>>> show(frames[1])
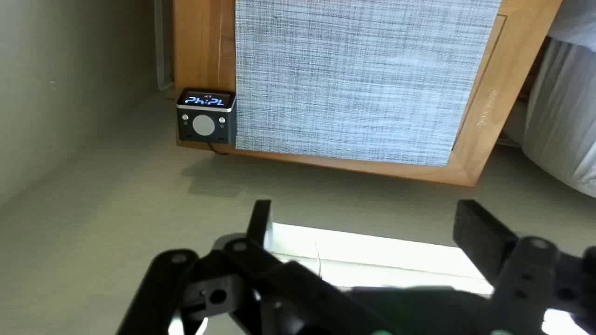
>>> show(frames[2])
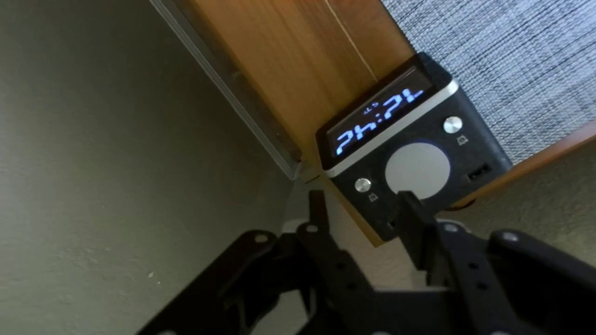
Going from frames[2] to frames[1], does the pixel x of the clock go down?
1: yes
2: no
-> 1
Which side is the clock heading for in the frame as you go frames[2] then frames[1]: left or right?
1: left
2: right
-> 1
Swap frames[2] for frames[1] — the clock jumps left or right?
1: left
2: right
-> 1
